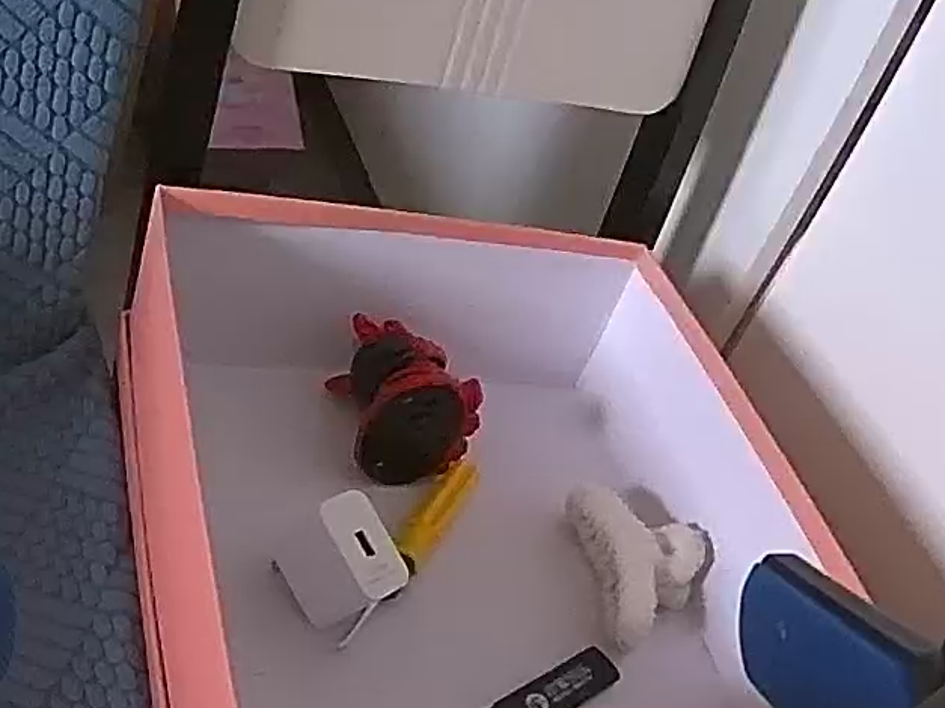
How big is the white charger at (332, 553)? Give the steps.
Physical span: about 5.2 cm
Edges: (305, 521), (378, 606)
Span in pixels = sqrt((378 - 305)^2 + (606 - 521)^2) = 112 px
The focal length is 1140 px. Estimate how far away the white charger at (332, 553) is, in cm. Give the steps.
Depth = focal length * physical span / span in pixels = 1140 * 5.2 / 112 = 52.9 cm
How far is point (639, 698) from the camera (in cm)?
55.3
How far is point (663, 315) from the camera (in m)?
0.662
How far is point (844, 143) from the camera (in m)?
0.693
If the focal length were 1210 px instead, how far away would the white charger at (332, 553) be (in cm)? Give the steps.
Depth = focal length * physical span / span in pixels = 1210 * 5.2 / 112 = 56.2 cm
